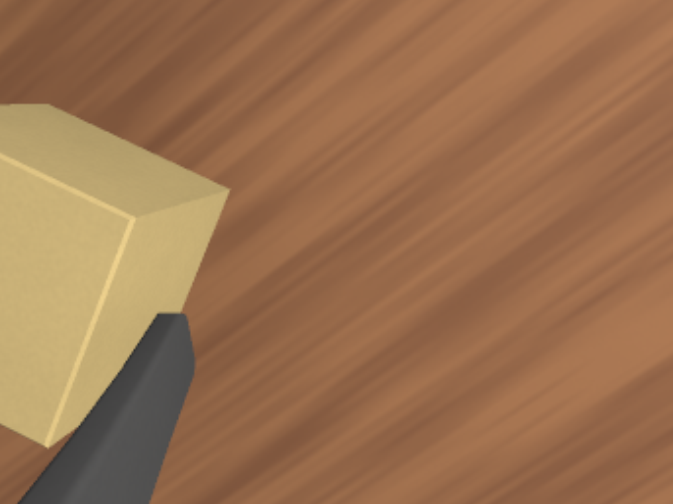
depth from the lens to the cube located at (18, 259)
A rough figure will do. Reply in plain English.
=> The depth of the cube located at (18, 259) is 4 inches.
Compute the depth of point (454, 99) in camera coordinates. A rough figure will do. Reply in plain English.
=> The distance between the lens and point (454, 99) is 5 inches.
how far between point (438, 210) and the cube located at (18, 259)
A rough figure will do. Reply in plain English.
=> The direct distance between point (438, 210) and the cube located at (18, 259) works out to 2 inches.
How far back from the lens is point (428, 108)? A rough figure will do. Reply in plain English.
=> The distance from the camera to point (428, 108) is 5 inches.
